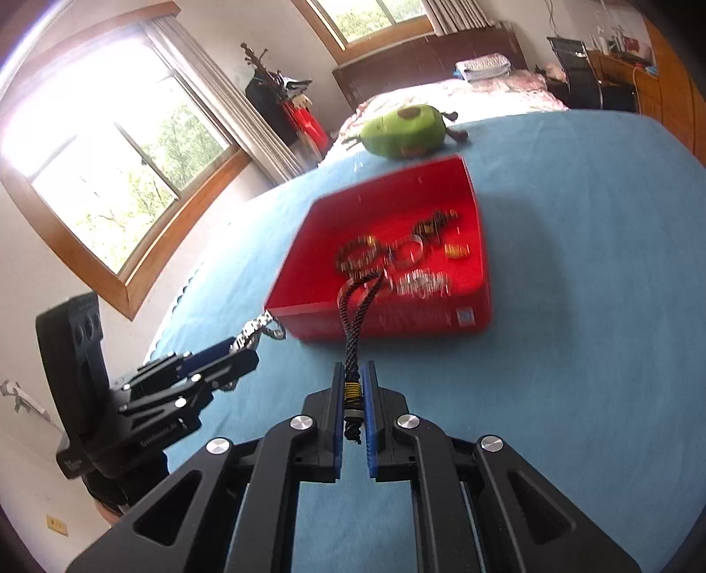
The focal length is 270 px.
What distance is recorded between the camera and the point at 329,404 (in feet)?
0.294

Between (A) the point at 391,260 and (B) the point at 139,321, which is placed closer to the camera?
(A) the point at 391,260

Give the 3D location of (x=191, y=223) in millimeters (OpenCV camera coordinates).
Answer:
(-1009, -489, 1438)

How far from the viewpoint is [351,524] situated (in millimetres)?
186

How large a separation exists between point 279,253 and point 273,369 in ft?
0.861

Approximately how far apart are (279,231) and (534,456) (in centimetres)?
61.0

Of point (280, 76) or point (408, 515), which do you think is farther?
point (280, 76)

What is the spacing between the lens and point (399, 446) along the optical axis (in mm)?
72

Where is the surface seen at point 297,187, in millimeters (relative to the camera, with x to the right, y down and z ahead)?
(-160, -327, 723)

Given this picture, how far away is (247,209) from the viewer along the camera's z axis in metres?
0.855

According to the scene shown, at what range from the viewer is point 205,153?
5.230 ft

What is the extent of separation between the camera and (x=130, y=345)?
107.3 centimetres

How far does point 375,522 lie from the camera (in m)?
0.179

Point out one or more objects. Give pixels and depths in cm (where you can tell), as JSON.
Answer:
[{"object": "red box", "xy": [481, 247], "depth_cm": 21.3}, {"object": "dark braided cord", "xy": [355, 318]}]

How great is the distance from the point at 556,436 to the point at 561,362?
0.215 ft

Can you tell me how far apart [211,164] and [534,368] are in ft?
6.997

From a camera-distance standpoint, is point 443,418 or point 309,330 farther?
point 309,330

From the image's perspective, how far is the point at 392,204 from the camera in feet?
1.315
